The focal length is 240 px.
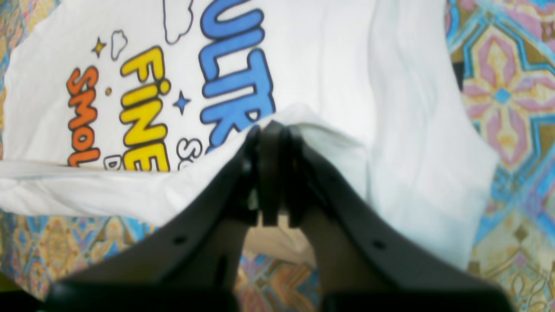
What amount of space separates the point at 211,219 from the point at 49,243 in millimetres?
421

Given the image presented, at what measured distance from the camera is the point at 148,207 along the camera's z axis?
0.232m

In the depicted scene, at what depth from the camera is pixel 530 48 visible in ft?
0.478

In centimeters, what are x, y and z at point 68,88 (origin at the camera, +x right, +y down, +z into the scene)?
(-30.9, -10.0, 34.7)

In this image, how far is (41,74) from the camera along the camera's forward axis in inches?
15.01

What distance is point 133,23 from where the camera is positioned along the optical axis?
0.990ft

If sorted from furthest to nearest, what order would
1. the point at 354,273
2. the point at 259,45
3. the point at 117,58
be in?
the point at 117,58 → the point at 259,45 → the point at 354,273

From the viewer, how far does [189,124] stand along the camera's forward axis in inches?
9.75

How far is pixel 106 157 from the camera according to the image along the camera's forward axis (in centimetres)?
29.9

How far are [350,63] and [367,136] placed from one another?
6.0 centimetres

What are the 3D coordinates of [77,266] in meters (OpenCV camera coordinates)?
(-0.258, 0.142, 0.303)

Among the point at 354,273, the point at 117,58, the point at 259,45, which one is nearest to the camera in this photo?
the point at 354,273

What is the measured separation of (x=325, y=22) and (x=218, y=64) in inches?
4.30

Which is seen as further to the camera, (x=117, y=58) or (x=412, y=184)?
(x=117, y=58)

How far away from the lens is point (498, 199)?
0.484 feet

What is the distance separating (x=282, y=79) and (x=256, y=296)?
0.629 ft

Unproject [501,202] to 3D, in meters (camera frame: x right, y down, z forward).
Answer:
(0.140, 0.029, 0.147)

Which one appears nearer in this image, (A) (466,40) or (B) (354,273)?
(B) (354,273)

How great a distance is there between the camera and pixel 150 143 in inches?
10.59

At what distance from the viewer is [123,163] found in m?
0.285

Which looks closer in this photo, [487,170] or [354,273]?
[354,273]

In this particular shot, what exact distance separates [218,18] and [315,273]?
0.259 metres

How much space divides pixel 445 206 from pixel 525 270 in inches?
2.17
